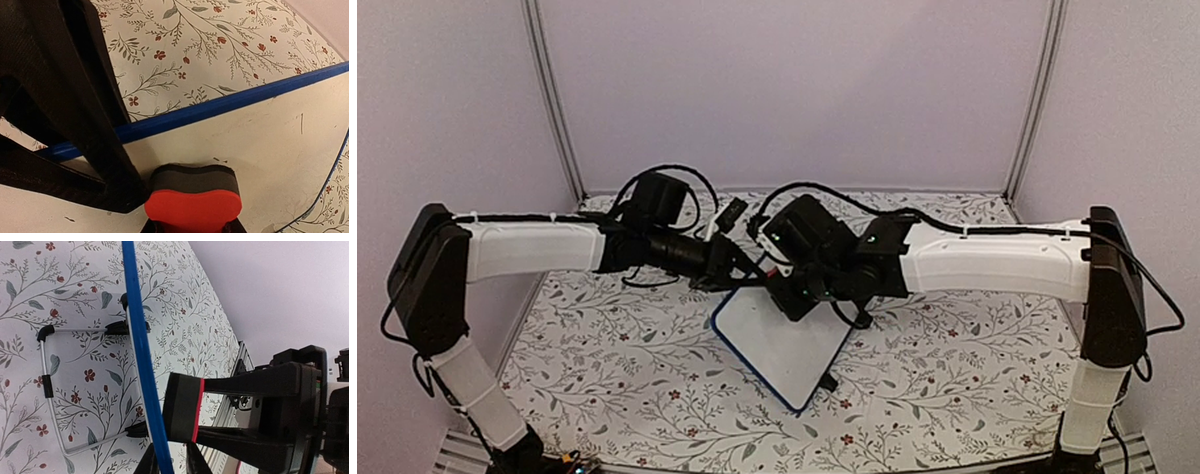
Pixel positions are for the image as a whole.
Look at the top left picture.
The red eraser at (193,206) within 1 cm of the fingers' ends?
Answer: no
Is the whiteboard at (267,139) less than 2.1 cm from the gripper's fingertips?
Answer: no
